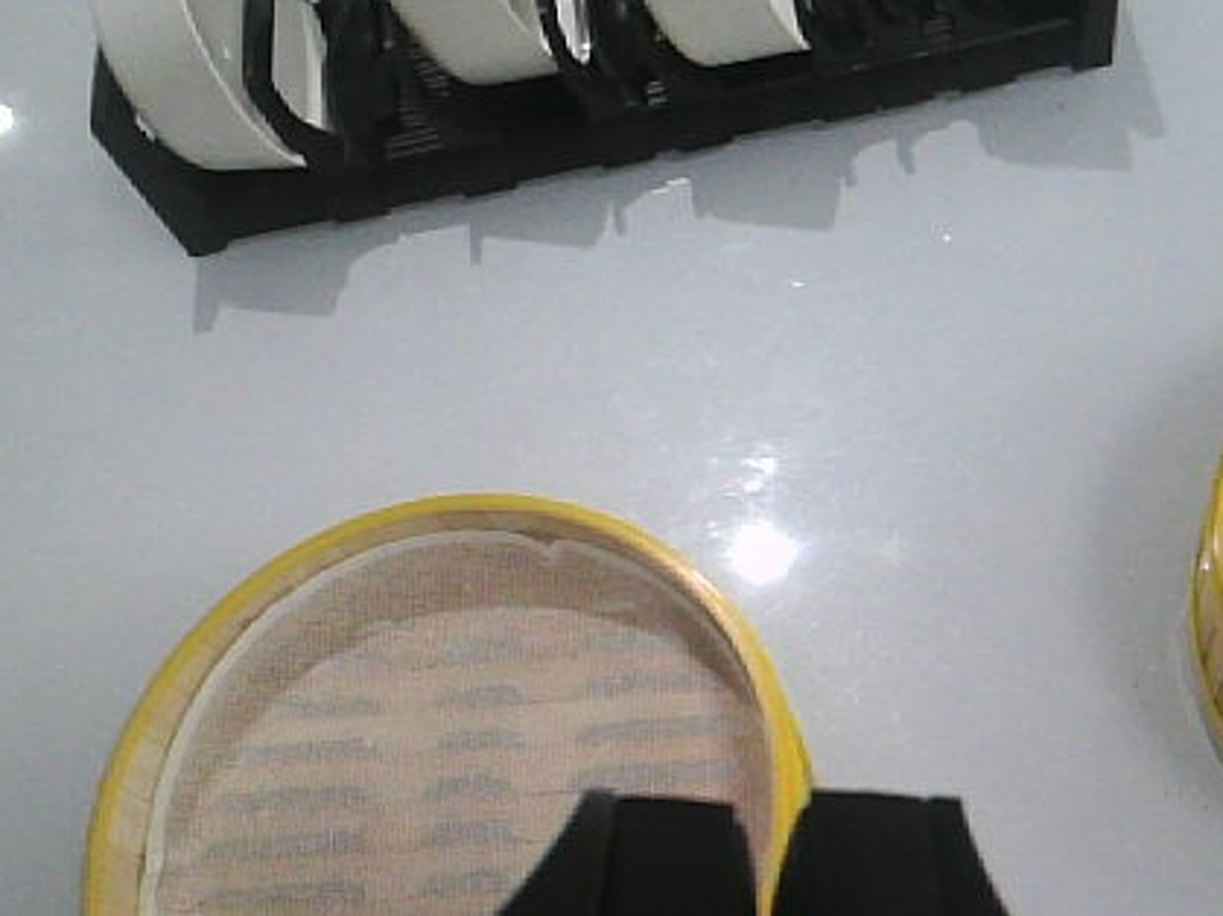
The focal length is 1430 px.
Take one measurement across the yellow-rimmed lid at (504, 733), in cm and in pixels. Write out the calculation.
Actual span ≈ 21.7 cm
Edges: (88, 905), (752, 632)
Span in the image = √((752 − 88)² + (905 − 632)²) = 718 px
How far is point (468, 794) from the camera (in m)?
0.47
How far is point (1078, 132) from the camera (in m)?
0.58
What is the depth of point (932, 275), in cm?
56.4
